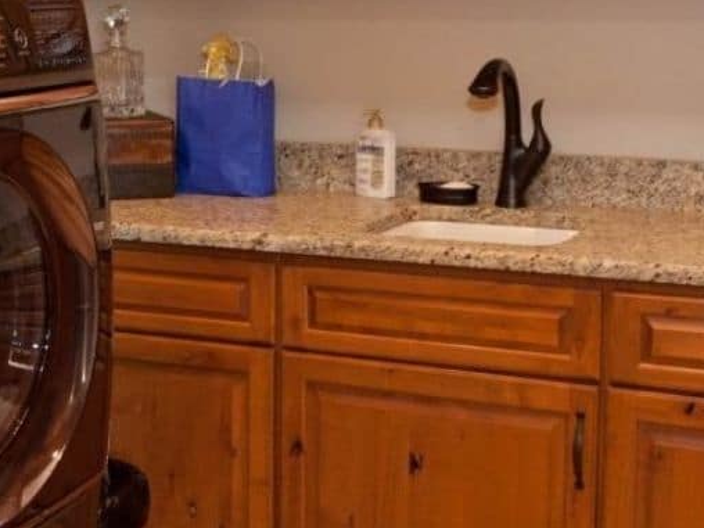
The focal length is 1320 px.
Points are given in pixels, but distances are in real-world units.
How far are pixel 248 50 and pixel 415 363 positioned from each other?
1019mm

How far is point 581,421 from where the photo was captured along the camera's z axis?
2105 mm

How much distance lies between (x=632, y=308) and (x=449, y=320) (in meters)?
0.31

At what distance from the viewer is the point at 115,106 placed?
2.87 m

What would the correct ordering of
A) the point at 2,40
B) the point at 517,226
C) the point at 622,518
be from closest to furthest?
the point at 2,40 → the point at 622,518 → the point at 517,226

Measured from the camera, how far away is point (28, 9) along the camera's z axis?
1663 millimetres

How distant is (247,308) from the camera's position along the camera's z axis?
7.63ft

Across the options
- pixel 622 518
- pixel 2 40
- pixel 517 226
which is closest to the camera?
pixel 2 40

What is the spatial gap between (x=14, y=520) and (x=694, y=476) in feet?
3.34

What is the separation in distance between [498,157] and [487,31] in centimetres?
26

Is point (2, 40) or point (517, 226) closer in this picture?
point (2, 40)

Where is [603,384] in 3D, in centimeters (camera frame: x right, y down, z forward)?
(40, 19, 208)

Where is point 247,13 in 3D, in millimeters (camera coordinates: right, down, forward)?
(-231, -556, 2928)

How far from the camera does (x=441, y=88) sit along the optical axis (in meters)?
2.77

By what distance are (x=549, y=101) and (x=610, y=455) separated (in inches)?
33.8

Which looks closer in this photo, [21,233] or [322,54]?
[21,233]

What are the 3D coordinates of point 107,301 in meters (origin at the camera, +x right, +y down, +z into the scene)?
(-0.33, 0.05, 1.81)

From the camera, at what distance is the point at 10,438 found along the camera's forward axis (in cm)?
174

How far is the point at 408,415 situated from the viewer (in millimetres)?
2238

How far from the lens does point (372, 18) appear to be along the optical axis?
2.81m

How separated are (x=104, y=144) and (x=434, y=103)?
1.13m

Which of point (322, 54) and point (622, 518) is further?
point (322, 54)

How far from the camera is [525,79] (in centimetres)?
269
